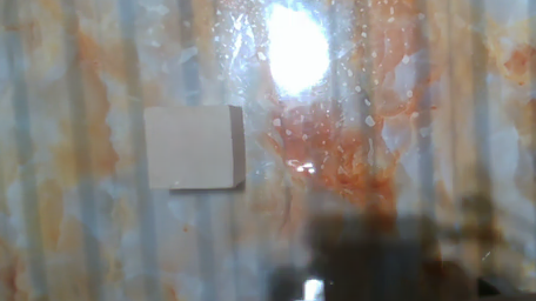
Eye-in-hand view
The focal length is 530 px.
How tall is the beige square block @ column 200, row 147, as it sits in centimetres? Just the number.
6.0

